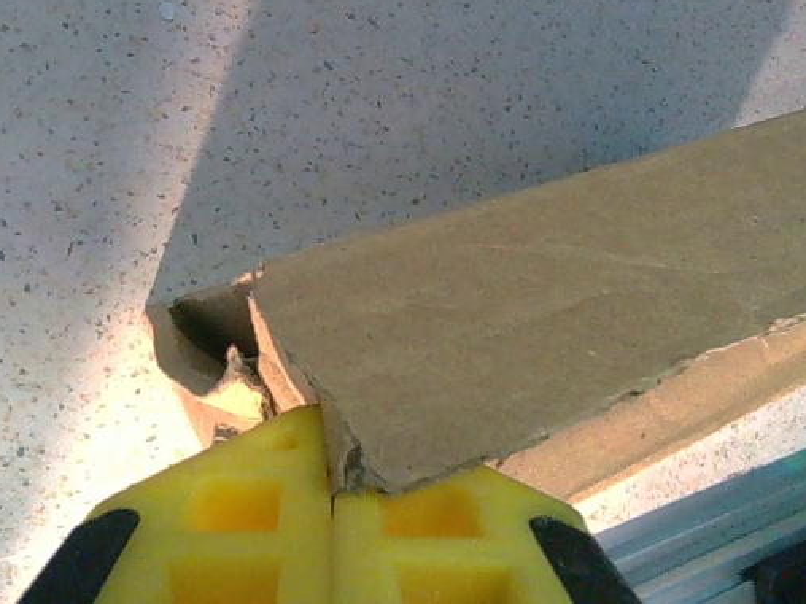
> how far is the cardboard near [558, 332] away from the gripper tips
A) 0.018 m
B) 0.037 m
B
